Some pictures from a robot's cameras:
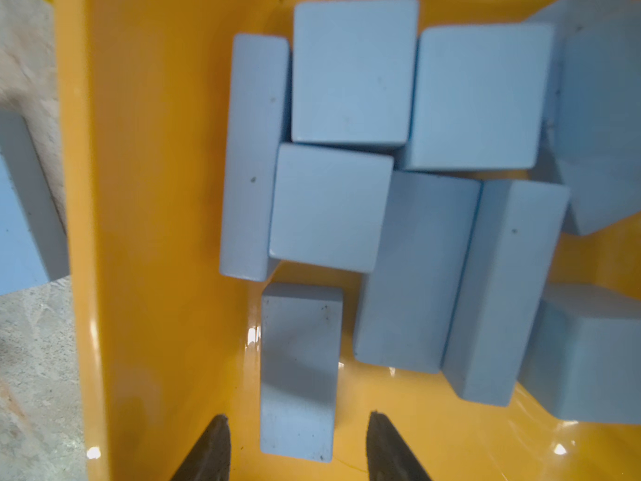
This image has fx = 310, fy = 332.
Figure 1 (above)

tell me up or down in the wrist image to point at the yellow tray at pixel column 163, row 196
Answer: up
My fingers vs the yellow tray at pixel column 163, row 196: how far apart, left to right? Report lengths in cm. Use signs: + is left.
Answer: +3.3
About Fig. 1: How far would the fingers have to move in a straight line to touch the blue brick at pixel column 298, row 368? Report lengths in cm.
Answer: 1.8
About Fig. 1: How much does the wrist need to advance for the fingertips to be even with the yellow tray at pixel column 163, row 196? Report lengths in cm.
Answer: 0.9
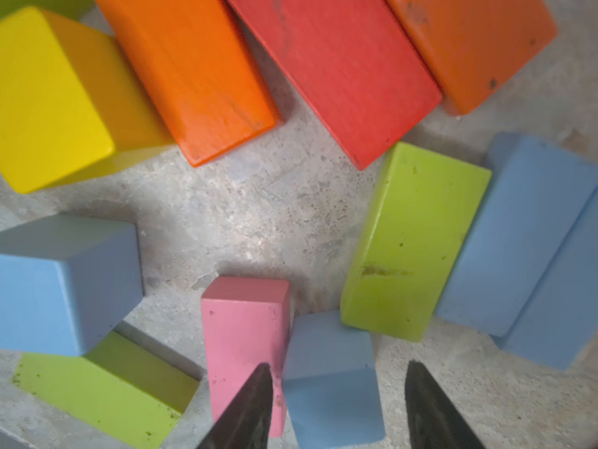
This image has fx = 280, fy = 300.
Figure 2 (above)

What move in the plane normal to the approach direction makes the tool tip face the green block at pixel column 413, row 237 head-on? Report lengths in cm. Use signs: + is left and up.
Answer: (-2.3, +4.2)
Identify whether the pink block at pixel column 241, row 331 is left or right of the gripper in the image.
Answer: left
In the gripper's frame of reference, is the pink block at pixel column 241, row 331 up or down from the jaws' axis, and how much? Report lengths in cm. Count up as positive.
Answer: +1.0
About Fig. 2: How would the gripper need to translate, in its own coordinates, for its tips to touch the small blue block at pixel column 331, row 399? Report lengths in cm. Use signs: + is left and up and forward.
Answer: (+0.3, +0.0, -0.9)
